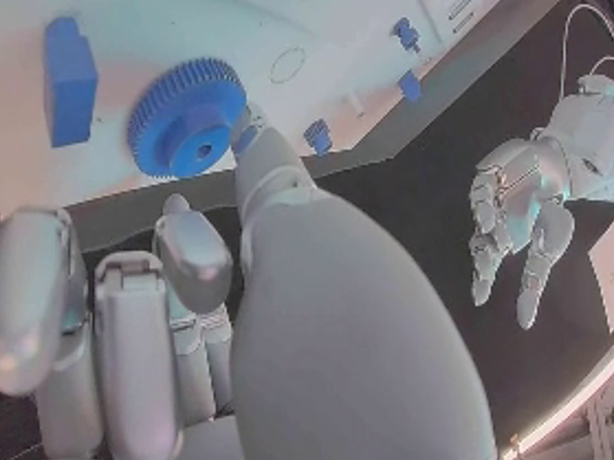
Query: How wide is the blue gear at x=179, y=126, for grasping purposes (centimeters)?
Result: I'd estimate 5.7 cm.
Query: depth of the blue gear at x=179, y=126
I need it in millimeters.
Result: About 125 mm.
